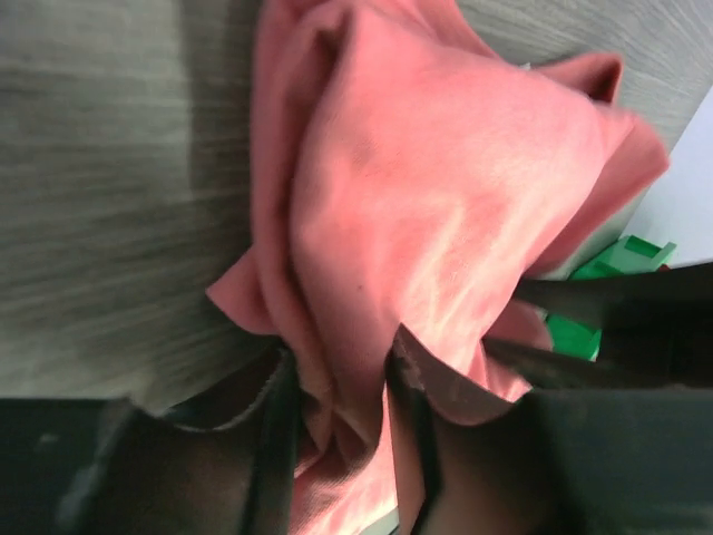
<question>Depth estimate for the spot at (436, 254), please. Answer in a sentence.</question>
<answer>Along the camera's viewing axis, the spot at (436, 254) is 145 mm out.</answer>
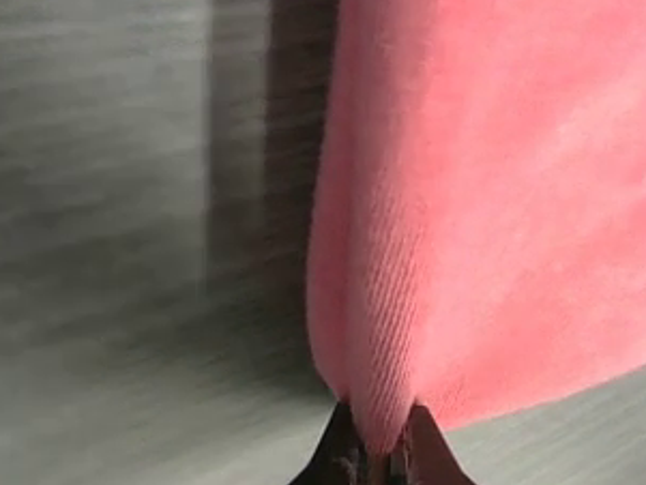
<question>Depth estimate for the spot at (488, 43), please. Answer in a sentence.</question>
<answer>Along the camera's viewing axis, the spot at (488, 43) is 111 mm out.</answer>
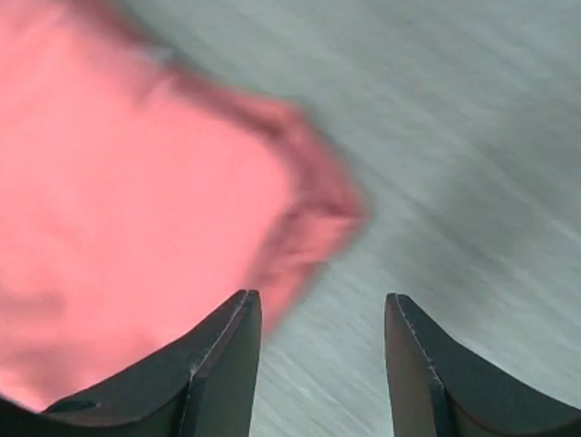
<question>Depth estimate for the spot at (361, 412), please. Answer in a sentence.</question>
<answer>Along the camera's viewing axis, the spot at (361, 412) is 272 mm out.</answer>
